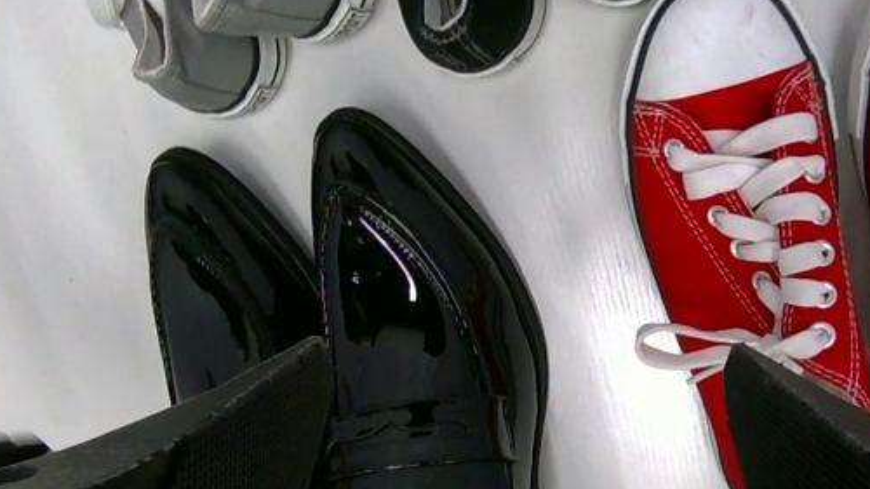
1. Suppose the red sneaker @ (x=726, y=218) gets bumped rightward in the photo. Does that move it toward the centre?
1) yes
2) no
2
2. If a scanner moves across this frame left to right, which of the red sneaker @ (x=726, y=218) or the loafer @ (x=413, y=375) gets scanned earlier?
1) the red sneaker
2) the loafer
2
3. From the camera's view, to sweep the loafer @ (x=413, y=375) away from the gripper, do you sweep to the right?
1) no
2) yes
1
